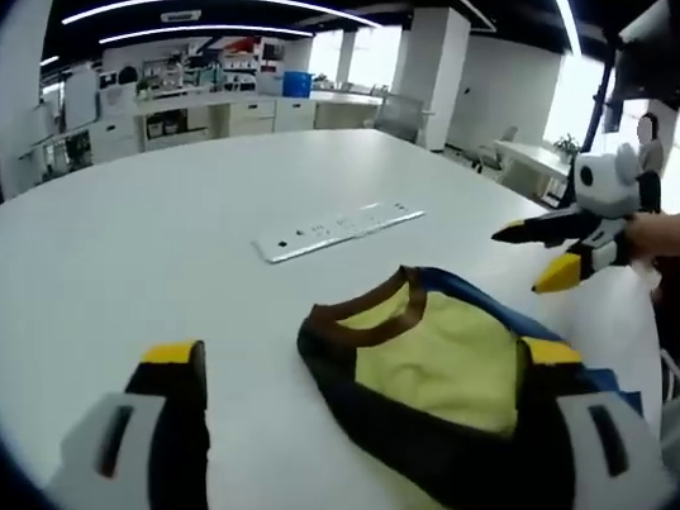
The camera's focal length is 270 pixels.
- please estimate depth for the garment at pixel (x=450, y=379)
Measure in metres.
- About 0.202 metres
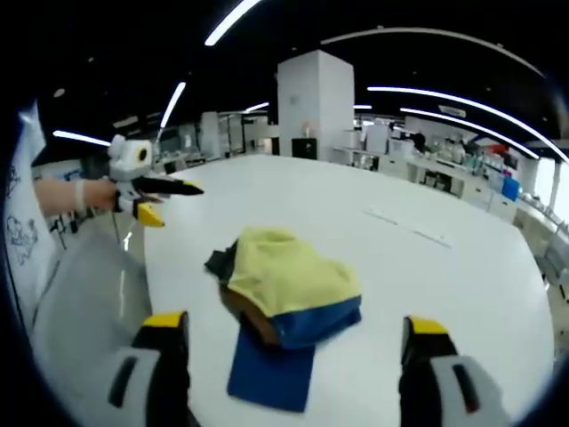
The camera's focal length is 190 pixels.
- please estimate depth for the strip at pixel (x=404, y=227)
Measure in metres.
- About 0.439 metres
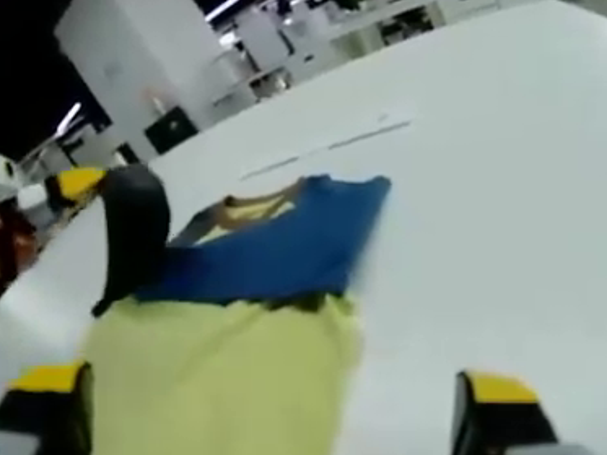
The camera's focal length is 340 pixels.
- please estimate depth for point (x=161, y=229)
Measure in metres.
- About 0.375 metres
